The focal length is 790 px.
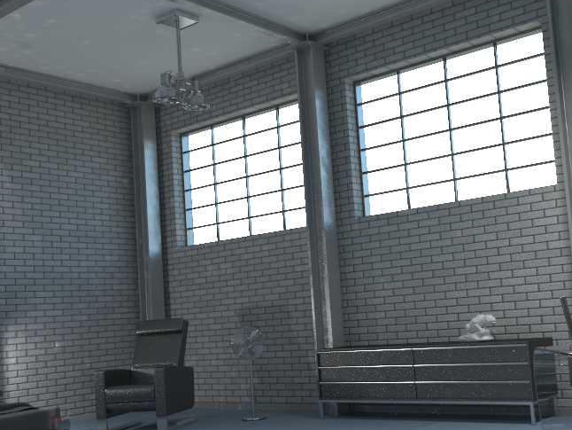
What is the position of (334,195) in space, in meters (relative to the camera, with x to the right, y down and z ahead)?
(0.52, -0.21, 8.41)

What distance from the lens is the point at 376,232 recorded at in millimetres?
8022

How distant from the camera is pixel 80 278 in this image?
948 centimetres

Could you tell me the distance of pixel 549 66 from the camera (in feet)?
22.7

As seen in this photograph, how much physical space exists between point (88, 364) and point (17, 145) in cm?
267

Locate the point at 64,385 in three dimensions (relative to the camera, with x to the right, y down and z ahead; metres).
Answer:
(-2.55, 1.96, 9.11)

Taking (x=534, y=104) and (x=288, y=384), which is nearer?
(x=534, y=104)

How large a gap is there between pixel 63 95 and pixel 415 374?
18.0 feet

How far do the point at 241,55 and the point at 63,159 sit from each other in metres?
2.50

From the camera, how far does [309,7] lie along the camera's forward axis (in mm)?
7733

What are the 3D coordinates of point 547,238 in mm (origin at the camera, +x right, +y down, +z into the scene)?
(2306, 210, 6812)

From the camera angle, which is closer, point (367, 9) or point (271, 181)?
point (367, 9)

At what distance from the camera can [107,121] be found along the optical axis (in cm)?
1012

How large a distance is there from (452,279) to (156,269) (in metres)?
4.11

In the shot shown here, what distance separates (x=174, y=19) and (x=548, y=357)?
4.86 metres

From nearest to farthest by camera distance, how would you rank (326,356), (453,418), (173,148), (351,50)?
1. (453,418)
2. (326,356)
3. (351,50)
4. (173,148)

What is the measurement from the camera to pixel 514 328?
696cm

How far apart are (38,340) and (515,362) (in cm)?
534

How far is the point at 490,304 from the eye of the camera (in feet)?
23.4

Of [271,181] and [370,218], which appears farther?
[271,181]

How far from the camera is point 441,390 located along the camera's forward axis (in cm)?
683

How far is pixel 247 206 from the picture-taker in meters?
9.50

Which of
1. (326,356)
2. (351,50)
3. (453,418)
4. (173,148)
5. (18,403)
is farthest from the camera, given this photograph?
(173,148)
